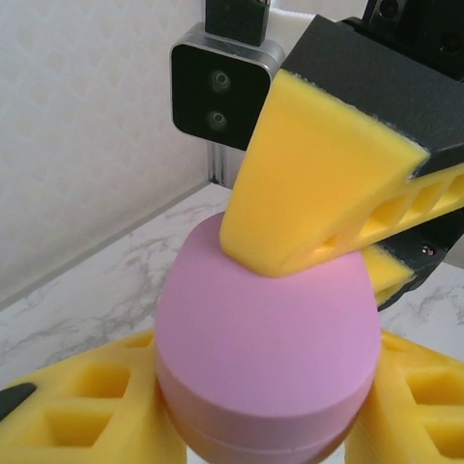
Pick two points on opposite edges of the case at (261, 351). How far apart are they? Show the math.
Physical span ≈ 3.6 cm
Opposite edges: (154, 321), (371, 382)
Apparent span = √((371 − 154)² + (382 − 321)²) = 225 px
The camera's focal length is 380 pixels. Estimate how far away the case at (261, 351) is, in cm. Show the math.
Distance from the camera = focal length × physical span ÷ apparent span = 380 × 3.6 ÷ 225 = 6.1 cm
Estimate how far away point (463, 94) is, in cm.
7.3
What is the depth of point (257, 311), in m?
0.065
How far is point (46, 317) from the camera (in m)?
0.523
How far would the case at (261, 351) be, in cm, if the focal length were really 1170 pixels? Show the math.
Distance from the camera = focal length × physical span ÷ apparent span = 1170 × 3.6 ÷ 225 = 18.7 cm
